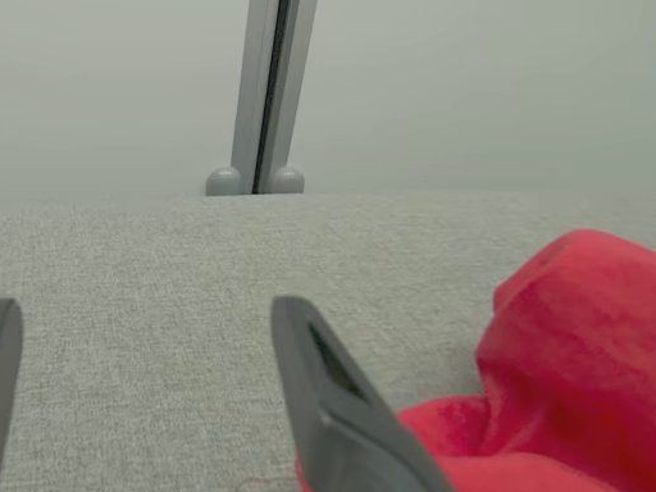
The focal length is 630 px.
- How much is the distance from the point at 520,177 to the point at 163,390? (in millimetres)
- The straight-line distance between the point at 520,177 and the point at 163,390 is 712mm.
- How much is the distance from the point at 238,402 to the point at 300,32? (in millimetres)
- The straight-line distance between the point at 238,402 and the point at 300,32 is 524mm.
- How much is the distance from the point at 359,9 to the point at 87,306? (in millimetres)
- The straight-line distance between the point at 359,9 and the point at 87,306 is 515mm.
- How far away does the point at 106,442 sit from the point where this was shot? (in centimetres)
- Relative to the camera, the point at 106,442 sits at a depth of 18.9cm.
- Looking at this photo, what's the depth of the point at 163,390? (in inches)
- The point at 163,390 lies at roughly 8.5in from the camera.
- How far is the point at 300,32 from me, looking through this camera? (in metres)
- The point at 300,32 lies at roughly 0.663m from the camera.
